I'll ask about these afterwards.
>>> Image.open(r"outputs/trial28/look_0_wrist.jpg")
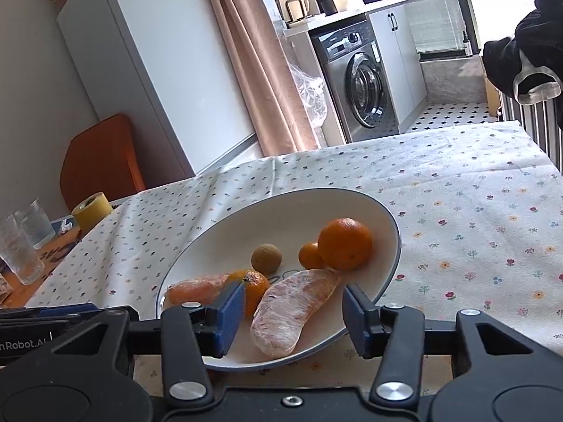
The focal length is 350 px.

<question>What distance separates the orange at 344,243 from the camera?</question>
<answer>about 26.0 centimeters</answer>
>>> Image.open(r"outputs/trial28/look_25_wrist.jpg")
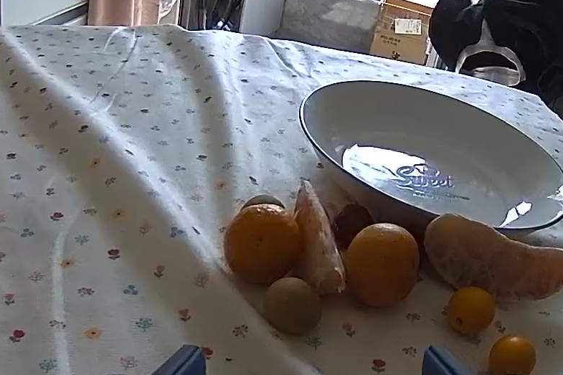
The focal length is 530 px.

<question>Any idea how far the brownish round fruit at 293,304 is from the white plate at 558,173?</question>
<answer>about 24.9 centimeters</answer>
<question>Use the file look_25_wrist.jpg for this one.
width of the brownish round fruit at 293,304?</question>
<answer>about 2.9 centimeters</answer>
